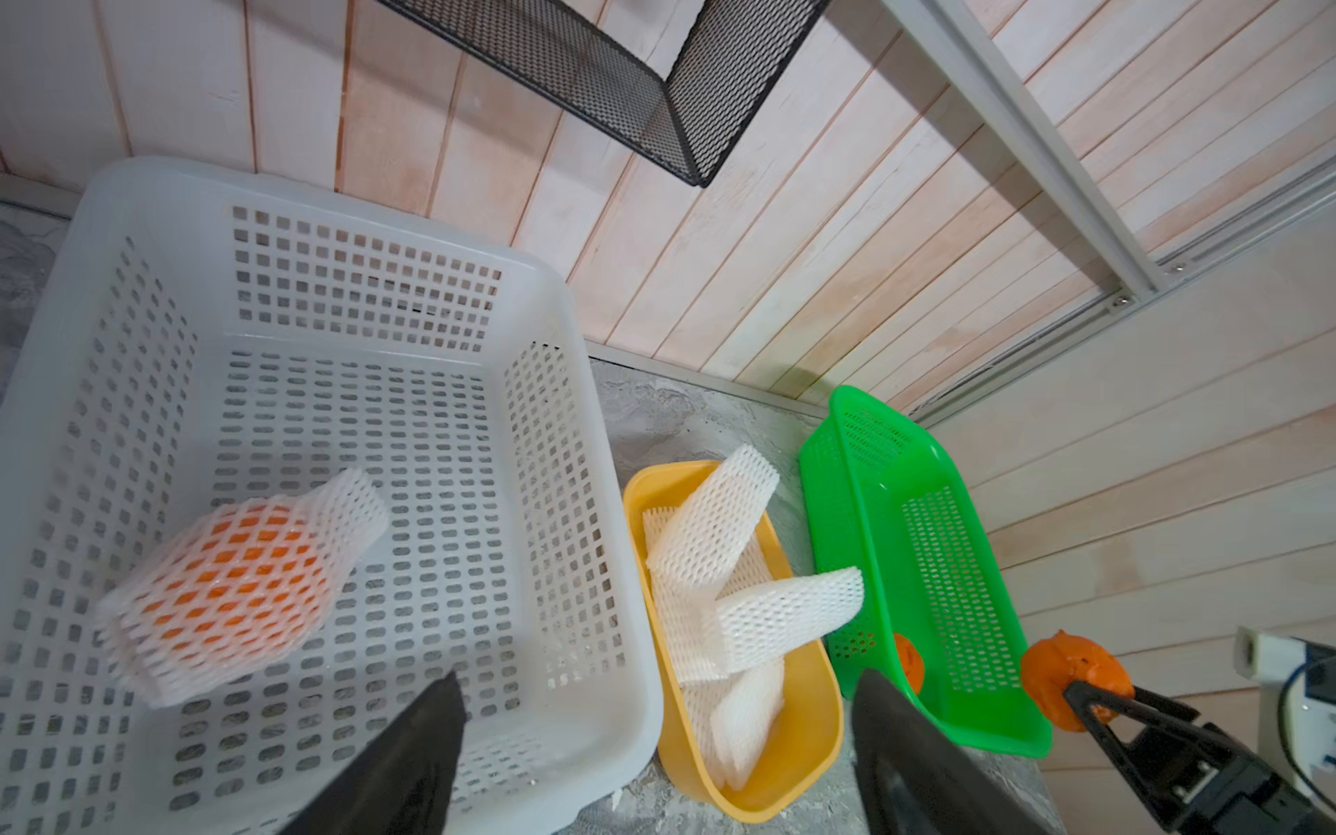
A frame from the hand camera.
Prompt: Ignore everything else; how wide is the netted orange located at <231, 579>? [inches]
Response: Approx. 2.9 in.

Prompt: Which is farther away in this picture, the white perforated basket located at <336, 205> or the netted orange located at <231, 579>?
Response: The white perforated basket.

